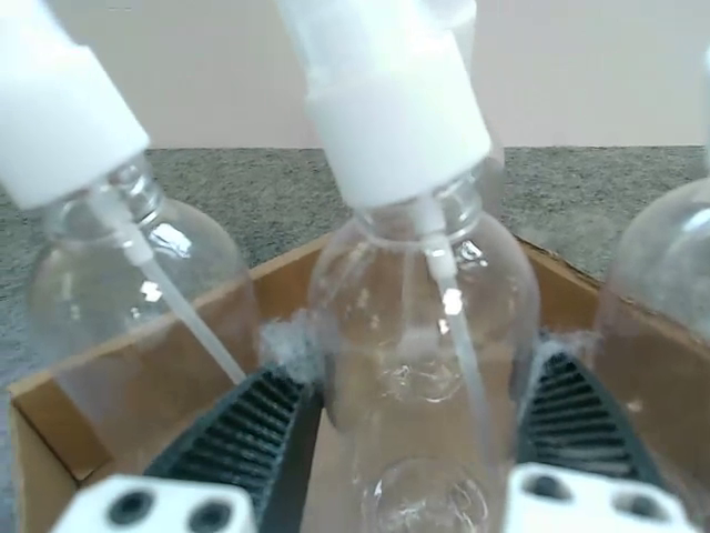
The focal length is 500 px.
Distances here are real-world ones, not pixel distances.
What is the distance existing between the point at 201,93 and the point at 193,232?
0.261 m

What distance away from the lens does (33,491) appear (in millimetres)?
117

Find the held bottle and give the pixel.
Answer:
[422, 334]

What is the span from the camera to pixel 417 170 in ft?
0.257

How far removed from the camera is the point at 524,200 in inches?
10.16

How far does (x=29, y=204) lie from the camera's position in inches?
2.90

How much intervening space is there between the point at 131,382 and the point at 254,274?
0.080 meters

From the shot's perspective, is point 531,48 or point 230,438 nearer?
point 230,438

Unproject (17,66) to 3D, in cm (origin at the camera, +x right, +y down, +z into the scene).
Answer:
(-4.5, -2.7, 6.7)

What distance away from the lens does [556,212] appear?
24.7 centimetres

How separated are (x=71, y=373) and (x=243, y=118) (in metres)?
0.267

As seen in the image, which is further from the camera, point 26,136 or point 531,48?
point 531,48

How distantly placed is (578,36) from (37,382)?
0.279 m

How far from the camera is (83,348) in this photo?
8.5 centimetres

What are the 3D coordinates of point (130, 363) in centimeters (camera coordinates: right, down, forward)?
(-4.0, 1.7, 8.9)

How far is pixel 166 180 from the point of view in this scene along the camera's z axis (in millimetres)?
317

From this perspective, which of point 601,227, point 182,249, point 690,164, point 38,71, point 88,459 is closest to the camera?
point 38,71

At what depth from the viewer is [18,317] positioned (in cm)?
22.8
